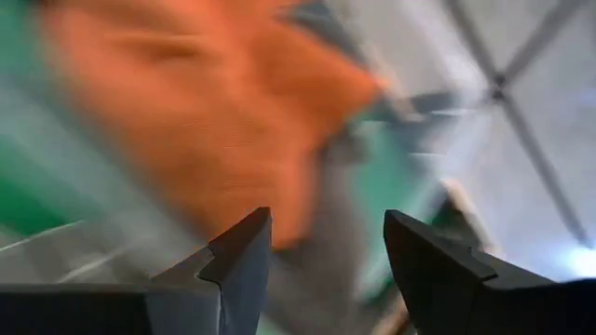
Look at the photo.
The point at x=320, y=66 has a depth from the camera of 6.6 inches.
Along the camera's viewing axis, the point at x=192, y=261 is 2.6 inches out.
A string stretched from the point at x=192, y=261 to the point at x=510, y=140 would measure 74.0 inches.
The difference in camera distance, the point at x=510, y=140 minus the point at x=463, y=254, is 58.9 inches.
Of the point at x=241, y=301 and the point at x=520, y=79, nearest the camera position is the point at x=241, y=301.
